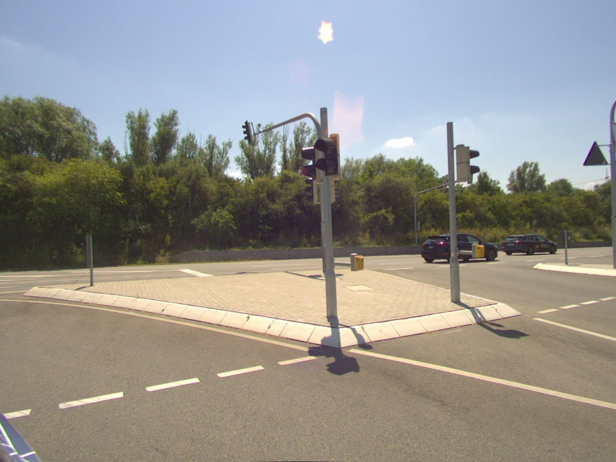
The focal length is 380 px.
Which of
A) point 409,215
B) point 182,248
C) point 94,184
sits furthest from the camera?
point 409,215

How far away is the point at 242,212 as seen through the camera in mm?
35708

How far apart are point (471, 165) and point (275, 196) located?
29.7 meters

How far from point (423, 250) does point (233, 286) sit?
11279mm

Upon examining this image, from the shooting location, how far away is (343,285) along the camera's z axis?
373 inches

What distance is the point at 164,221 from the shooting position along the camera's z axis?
1210 inches

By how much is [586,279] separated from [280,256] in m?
22.5

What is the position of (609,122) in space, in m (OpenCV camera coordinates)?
(9.19, -3.21, 11.87)

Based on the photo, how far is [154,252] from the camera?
28.4 meters

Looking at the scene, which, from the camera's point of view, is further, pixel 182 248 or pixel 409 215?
pixel 409 215

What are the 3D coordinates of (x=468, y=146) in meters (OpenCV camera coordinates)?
(2.75, -1.41, 6.65)

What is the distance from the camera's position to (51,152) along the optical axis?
3482 centimetres

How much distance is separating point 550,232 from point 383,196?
80.1ft

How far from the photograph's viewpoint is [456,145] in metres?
6.76

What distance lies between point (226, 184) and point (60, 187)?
14.3m

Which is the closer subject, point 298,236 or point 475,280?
point 475,280

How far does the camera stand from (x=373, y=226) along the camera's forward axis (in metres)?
39.1

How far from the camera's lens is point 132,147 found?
4030 centimetres

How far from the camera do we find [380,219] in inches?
1547

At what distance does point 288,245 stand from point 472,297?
84.6 ft

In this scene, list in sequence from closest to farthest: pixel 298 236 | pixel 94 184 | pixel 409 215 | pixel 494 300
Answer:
pixel 494 300 < pixel 94 184 < pixel 298 236 < pixel 409 215

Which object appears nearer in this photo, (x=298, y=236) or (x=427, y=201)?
(x=298, y=236)

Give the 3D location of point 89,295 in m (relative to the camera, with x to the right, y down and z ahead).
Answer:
(-4.72, 1.35, 8.19)
